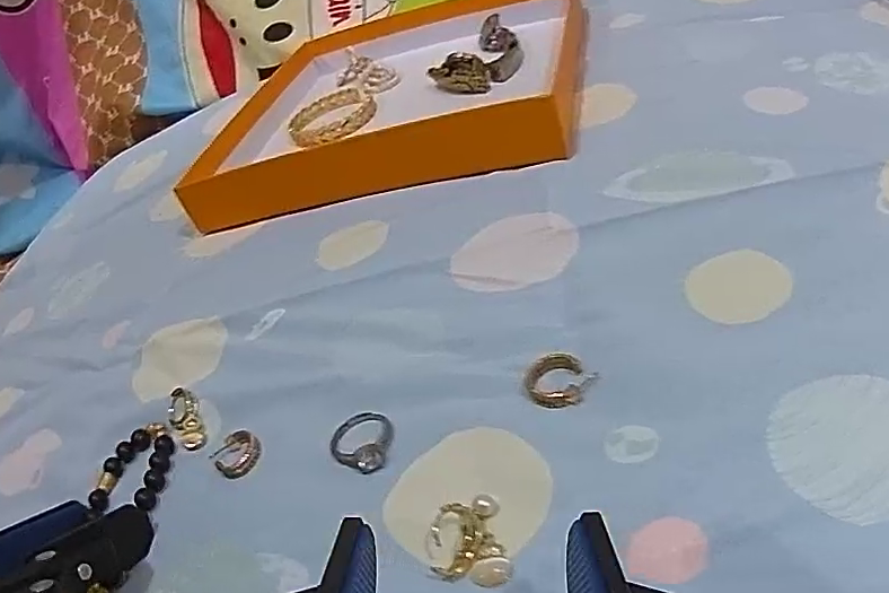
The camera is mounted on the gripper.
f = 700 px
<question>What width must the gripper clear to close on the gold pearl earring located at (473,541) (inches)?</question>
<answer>0.8in</answer>
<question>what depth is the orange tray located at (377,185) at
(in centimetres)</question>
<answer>31.7cm</answer>
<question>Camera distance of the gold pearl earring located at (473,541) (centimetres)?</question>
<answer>17.6cm</answer>
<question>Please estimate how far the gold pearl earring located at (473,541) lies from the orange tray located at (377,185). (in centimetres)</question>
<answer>19.6cm</answer>
